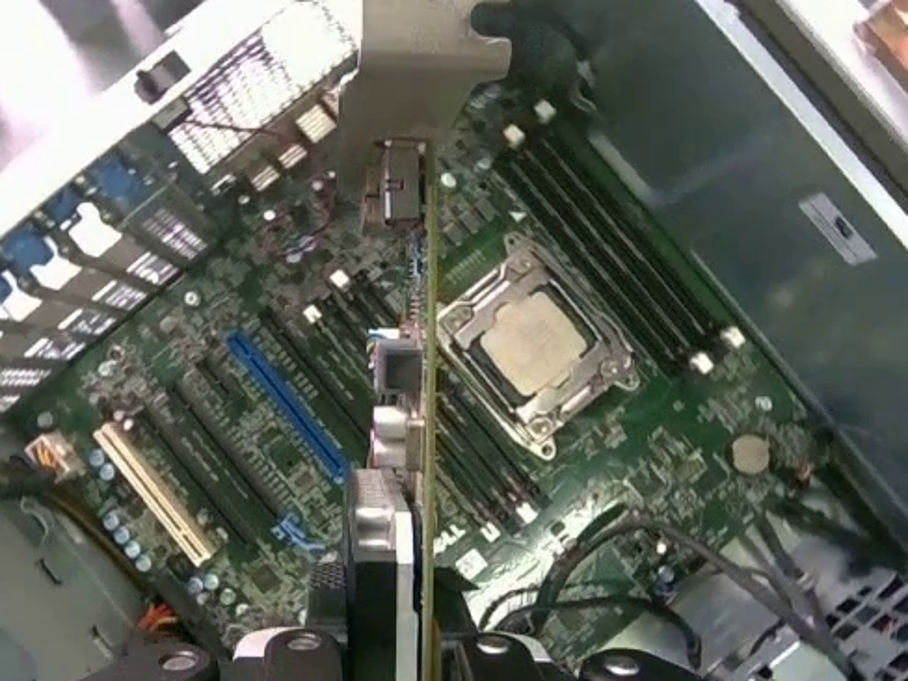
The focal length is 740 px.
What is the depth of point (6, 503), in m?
0.33
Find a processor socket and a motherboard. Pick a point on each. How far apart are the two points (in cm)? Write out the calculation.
Processor socket: pixel (540, 352), depth ≈ 37.1 cm
Motherboard: pixel (601, 384), depth ≈ 37.2 cm
Difference across the image ≈ 3.6 cm
Depth difference = 37.2 − 37.1 = 0.1 cm
Straight-line distance = √(difference across the image² + depth difference²) = √(3.6² + 0.1²) = 3.6 cm
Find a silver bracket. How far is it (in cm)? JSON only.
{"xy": [423, 58], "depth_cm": 11.6}
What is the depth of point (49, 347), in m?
0.34
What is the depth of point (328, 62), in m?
0.34
